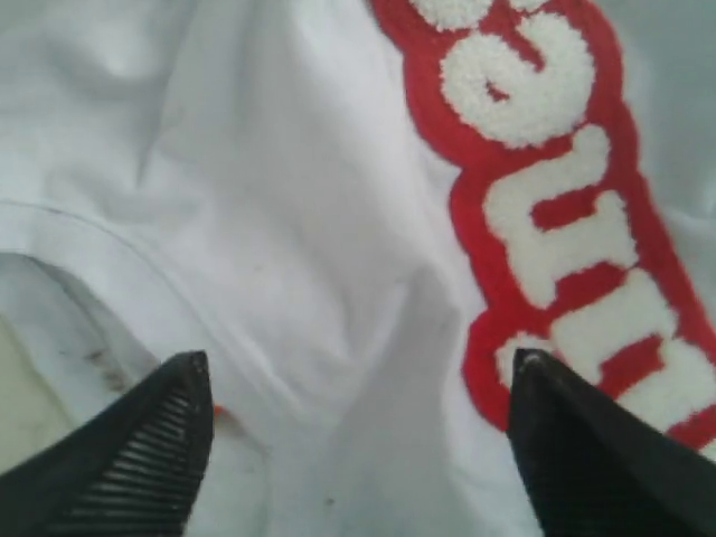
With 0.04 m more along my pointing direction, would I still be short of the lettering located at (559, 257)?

Yes.

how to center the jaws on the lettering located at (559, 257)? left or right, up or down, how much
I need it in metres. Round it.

Right: 0.07 m / up: 0.00 m.

